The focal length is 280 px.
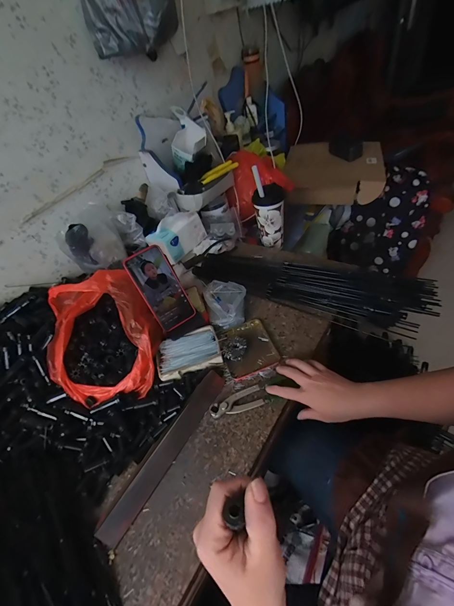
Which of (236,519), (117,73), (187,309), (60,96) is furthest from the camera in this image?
(117,73)

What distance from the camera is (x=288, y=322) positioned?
0.605 meters

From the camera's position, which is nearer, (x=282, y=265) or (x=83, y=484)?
(x=83, y=484)

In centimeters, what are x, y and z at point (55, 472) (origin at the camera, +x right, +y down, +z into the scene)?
(-28.5, 28.1, 46.9)

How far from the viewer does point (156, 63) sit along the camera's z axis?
789 mm

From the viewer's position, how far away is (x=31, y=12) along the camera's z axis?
1.867 feet

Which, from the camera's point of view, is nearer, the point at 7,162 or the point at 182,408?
the point at 182,408

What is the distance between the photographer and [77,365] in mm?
548

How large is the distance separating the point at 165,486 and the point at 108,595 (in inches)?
5.12

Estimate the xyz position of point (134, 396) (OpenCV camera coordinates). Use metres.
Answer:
(-0.172, 0.173, 0.523)

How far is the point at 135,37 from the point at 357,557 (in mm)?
1066

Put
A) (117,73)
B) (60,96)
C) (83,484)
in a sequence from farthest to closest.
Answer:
(117,73) > (60,96) > (83,484)

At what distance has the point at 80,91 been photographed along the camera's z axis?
2.214 feet

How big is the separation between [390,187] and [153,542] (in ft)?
4.449

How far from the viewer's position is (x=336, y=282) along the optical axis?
62.3cm

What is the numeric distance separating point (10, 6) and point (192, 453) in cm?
89.6

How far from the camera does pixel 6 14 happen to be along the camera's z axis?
0.541m

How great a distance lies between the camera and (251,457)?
440 millimetres

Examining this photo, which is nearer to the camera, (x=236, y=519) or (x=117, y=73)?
(x=236, y=519)

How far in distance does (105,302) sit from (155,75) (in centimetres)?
66.8

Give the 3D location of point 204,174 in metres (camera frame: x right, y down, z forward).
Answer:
(-0.066, -0.382, 0.836)

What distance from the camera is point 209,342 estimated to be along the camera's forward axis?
0.568 metres

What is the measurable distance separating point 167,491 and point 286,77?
1331 mm
